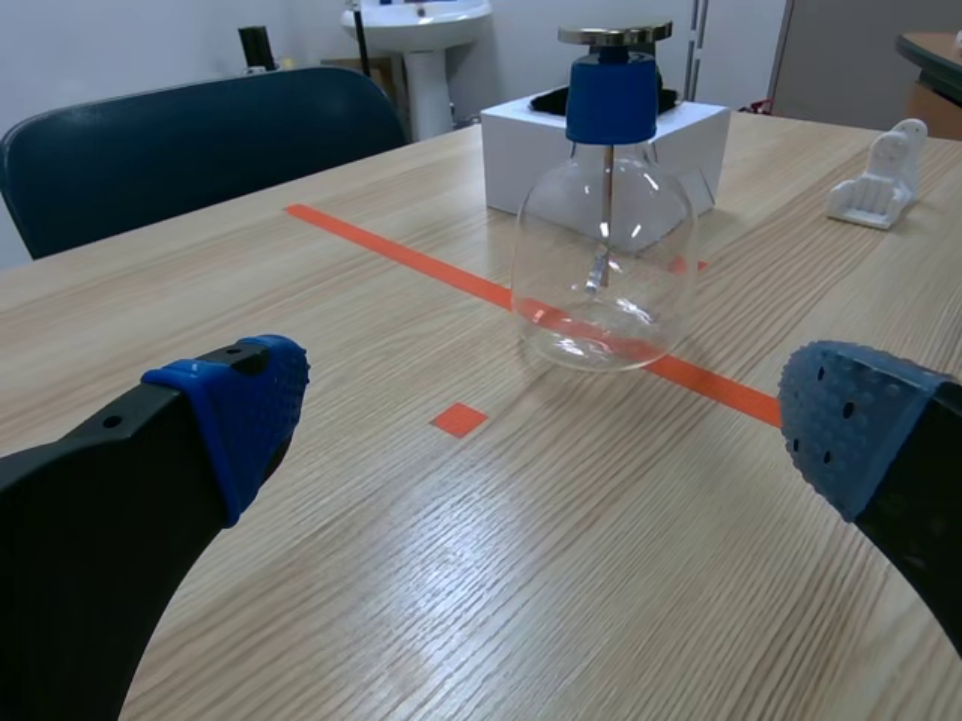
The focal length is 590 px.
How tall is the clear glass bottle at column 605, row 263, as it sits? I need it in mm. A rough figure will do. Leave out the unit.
104
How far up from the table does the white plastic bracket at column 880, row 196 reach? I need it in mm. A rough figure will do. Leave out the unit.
61
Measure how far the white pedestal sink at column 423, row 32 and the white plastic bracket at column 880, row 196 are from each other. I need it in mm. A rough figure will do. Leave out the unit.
2298
